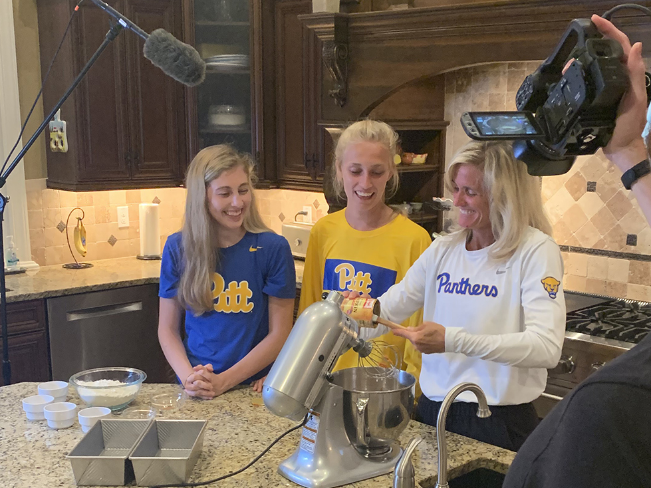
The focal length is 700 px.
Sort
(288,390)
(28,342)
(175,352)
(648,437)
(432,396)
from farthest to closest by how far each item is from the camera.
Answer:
(28,342) > (175,352) > (432,396) > (288,390) > (648,437)

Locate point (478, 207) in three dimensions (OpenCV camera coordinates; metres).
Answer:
(0.39, -0.09, 1.76)

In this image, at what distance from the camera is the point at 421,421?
5.98ft

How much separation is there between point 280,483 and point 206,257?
0.94 m

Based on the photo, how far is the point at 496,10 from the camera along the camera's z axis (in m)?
2.89

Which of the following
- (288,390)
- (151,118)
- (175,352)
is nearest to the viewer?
(288,390)

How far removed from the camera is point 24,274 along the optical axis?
3696 millimetres

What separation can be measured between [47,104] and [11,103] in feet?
0.60

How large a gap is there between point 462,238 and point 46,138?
282 centimetres

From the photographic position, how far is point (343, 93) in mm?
3562

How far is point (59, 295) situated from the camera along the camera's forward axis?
3366mm

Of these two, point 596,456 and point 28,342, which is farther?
point 28,342

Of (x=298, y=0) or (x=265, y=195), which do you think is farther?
(x=265, y=195)

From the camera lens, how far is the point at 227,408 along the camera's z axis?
5.90 ft

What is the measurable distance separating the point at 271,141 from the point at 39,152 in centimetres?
126

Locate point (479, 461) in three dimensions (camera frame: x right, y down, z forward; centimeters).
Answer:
(33, 46, 148)

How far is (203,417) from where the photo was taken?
173 cm

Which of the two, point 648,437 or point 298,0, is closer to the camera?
point 648,437

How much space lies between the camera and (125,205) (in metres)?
4.16

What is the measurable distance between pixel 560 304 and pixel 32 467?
120 centimetres

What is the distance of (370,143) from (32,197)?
2.36 m

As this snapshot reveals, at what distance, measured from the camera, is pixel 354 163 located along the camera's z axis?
229 cm

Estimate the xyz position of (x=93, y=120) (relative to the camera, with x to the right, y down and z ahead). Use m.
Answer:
(-1.21, -0.65, 3.73)
